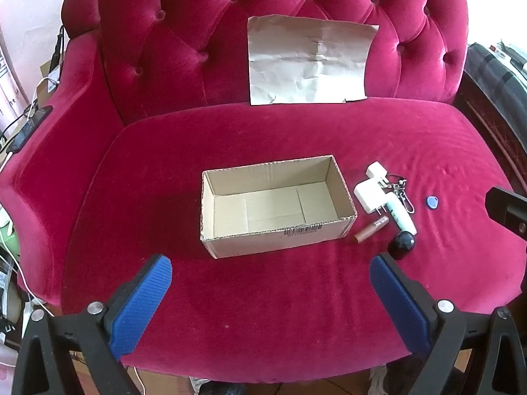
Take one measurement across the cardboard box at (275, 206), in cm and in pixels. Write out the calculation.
True size ≈ 13.3 cm
Edges: (270, 162), (281, 248)
Size in the image = √((281 - 270)² + (248 - 162)²) = 87 px
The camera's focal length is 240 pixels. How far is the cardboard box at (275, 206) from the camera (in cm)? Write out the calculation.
Distance from the camera = focal length × true size / size in the image = 240 × 13.3 / 87 = 36.7 cm
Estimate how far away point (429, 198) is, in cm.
39.0
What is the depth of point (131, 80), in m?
0.528
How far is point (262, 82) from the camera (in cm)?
55.4
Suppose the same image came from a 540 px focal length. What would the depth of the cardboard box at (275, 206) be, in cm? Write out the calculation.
Distance from the camera = focal length × true size / size in the image = 540 × 13.3 / 87 = 82.6 cm
